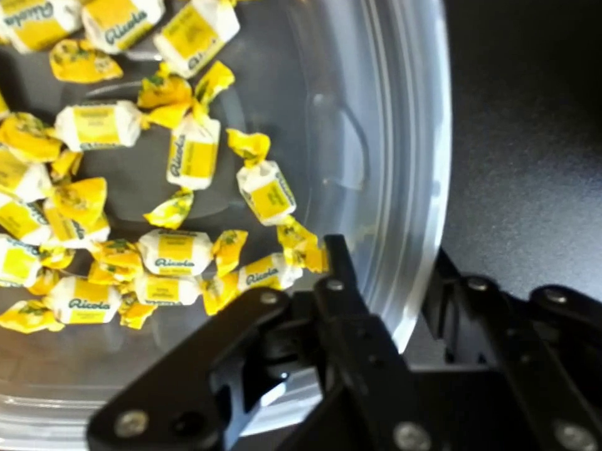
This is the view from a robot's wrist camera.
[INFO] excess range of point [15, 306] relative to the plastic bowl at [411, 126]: 1 in
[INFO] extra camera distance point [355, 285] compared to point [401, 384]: 2 in
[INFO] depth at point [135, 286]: 7 in
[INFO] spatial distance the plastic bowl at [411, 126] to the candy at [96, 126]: 4 in
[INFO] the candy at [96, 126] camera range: 6 in
